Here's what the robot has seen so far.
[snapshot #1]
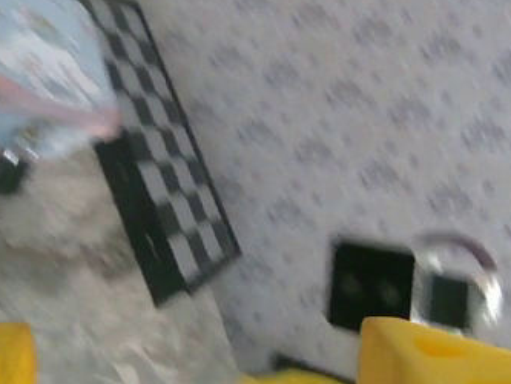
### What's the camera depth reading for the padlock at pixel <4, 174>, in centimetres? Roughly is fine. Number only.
43

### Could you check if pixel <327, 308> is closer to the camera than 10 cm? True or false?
false

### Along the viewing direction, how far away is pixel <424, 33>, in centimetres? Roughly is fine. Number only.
76

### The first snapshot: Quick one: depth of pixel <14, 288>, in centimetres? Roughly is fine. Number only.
43

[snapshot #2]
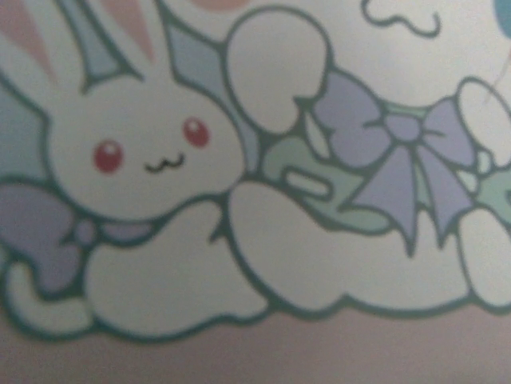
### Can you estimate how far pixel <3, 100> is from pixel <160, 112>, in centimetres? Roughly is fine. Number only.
4

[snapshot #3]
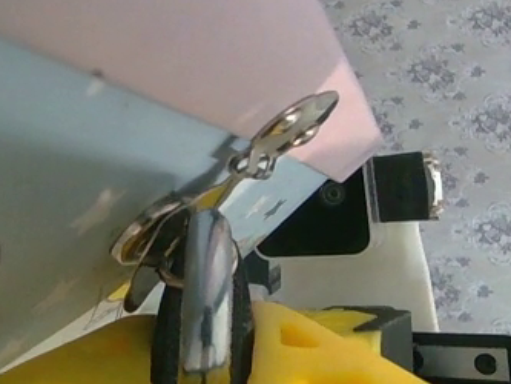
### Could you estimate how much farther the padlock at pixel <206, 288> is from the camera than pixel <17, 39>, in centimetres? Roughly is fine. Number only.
3

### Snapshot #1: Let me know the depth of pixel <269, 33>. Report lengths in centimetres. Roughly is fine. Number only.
82

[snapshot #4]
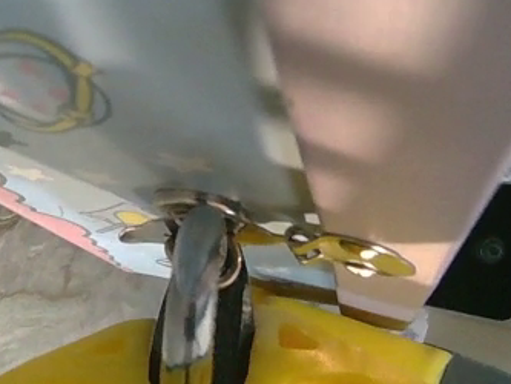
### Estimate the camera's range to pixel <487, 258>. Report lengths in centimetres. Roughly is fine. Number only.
19

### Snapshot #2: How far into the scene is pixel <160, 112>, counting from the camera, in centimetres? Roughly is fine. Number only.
10

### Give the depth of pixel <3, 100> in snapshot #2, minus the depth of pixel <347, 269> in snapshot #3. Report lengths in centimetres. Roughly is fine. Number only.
-12

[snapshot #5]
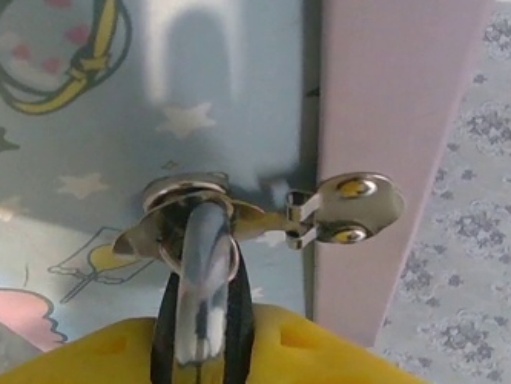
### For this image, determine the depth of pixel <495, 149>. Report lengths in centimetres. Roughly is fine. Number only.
69

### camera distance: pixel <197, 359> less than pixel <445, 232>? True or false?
true

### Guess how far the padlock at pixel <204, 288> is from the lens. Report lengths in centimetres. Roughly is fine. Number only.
7

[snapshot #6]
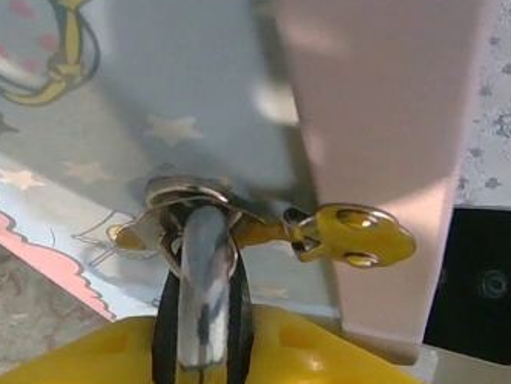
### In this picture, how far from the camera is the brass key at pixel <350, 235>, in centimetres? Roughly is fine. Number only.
8

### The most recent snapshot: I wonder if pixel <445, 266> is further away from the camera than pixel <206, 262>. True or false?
true

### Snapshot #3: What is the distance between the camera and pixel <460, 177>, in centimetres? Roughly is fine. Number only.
67

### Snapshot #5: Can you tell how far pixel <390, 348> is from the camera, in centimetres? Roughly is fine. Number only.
65

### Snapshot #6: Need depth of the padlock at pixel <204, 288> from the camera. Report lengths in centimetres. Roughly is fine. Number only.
7

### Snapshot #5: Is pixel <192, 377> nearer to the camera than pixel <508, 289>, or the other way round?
pixel <192, 377>

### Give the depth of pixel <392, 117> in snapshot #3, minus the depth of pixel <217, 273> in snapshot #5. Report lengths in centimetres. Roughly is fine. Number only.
62

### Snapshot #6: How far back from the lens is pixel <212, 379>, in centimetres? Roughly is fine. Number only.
7

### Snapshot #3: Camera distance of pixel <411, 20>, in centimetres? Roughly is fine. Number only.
69

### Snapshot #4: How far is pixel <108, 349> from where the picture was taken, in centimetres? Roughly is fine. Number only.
8

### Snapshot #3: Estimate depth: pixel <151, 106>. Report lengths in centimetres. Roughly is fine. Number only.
6

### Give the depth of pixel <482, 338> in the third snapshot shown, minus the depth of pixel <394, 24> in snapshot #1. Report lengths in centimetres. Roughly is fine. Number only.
-58

